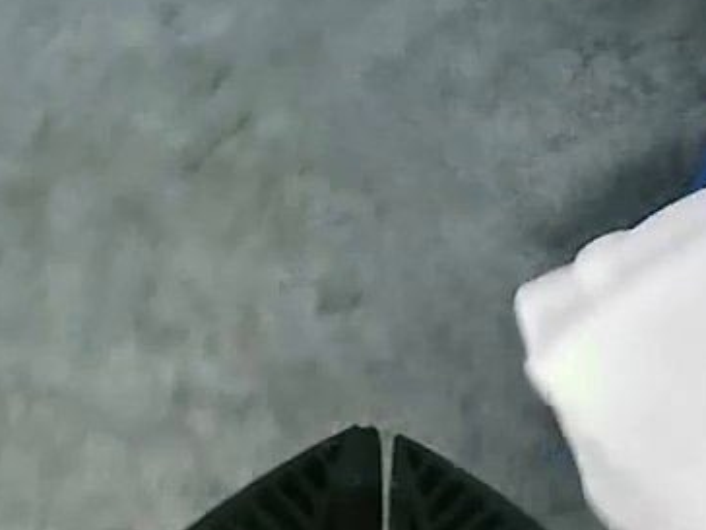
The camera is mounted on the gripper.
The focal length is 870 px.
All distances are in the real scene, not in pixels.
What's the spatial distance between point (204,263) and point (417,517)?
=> 13 cm
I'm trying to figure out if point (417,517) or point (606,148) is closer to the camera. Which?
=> point (417,517)
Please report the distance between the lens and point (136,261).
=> 23 cm
